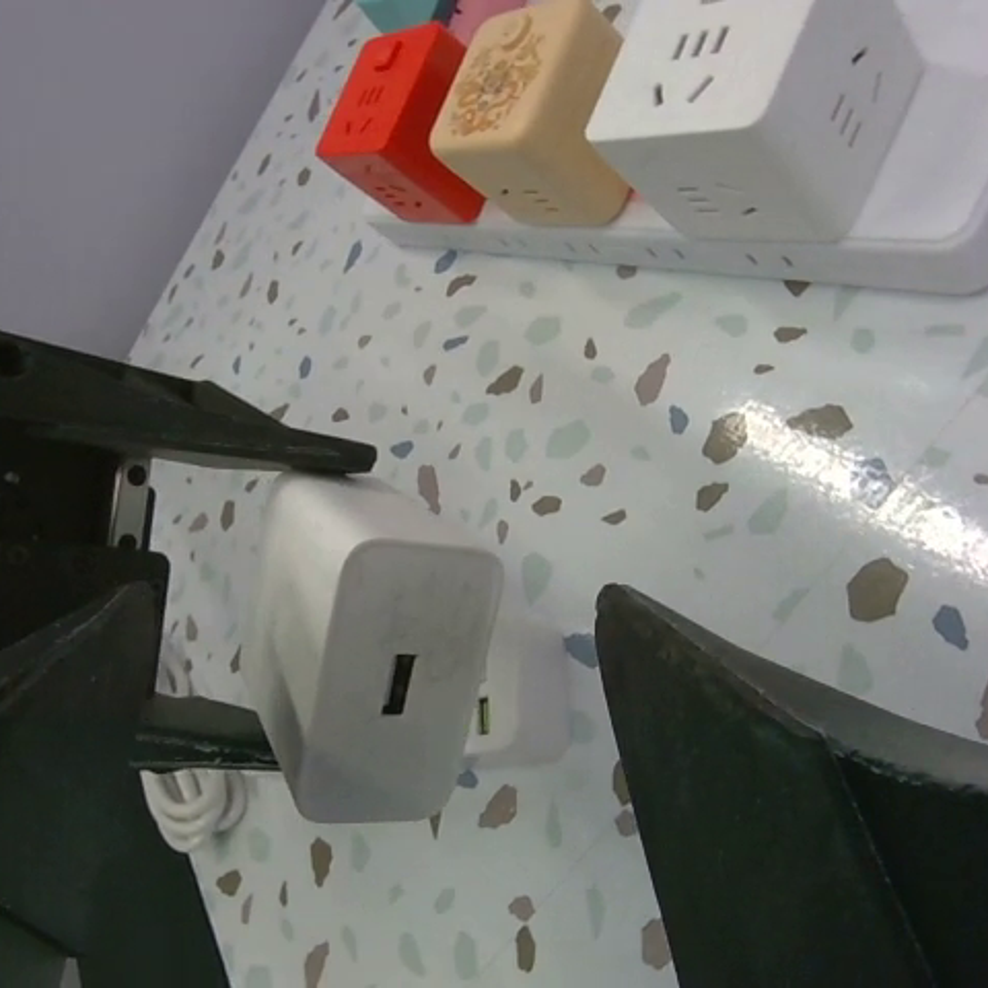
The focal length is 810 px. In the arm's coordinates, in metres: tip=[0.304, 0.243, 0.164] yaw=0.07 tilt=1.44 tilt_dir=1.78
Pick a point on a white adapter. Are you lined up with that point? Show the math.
White adapter: at (375, 597)
Spot straight below the gripper: (373, 603)
Gap right in the picture ≈ 0.009 m
Gap up in the picture ≈ -0.004 m
Picture right, in the arm's axes = (cos(yaw), sin(yaw)) = (cos(0.07), sin(0.07)) = (0.998, 0.070)
Picture up, in the arm's axes = (-sin(yaw), cos(yaw)) = (-0.070, 0.998)
Move = gap right × picture right + gap up × picture up = 0.009 × (0.998, 0.070) + (-0.004) × (-0.070, 0.998) = (0.009, -0.003) m
Goal = tip + move = (0.304, 0.243) + (0.009, -0.003) = (0.313, 0.240) m
Length of the move = √(0.009² + (-0.003)²) = 0.009 m
Lined up (within 0.02 m)? 0.009 < 0.02, so yes
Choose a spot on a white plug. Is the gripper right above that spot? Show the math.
White plug: at (521, 709)
Spot straight below the gripper: (373, 603)
Gap right in the picture ≈ -0.063 m (measured parallel to the ground, though from here the point appears right of the landing spot)
Gap up in the picture ≈ 0.015 m (measured parallel to the ground, though from here the point appears below the landing spot)
Picture right, in the arm's axes = (cos(yaw), sin(yaw)) = (cos(0.07), sin(0.07)) = (0.998, 0.070)
Picture up, in the arm's axes = (-sin(yaw), cos(yaw)) = (-0.070, 0.998)
Move = gap right × picture right + gap up × picture up = -0.063 × (0.998, 0.070) + 0.015 × (-0.070, 0.998) = (-0.064, 0.011) m
Goal = tip + move = (0.304, 0.243) + (-0.064, 0.011) = (0.240, 0.254) m
Length of the move = √((-0.064)² + 0.011²) = 0.065 m
Lined up (within 0.02 m)? 0.065 ≥ 0.02, so no
